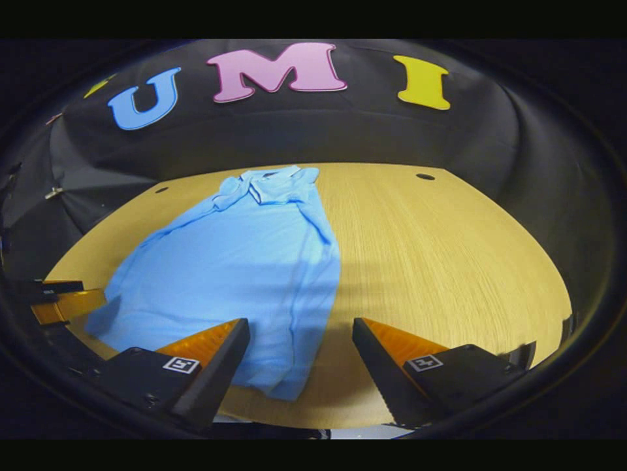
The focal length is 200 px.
In camera coordinates, the spot at <191, 299> has a depth of 190 mm.
From the look of it, the spot at <364, 115> is 463 mm from the camera.
Seen from the camera, the spot at <345, 314> lies at a depth of 180 mm.
The photo places the spot at <426, 326> at a depth of 154 mm.
The camera is separated from the spot at <219, 263> by 245 mm.
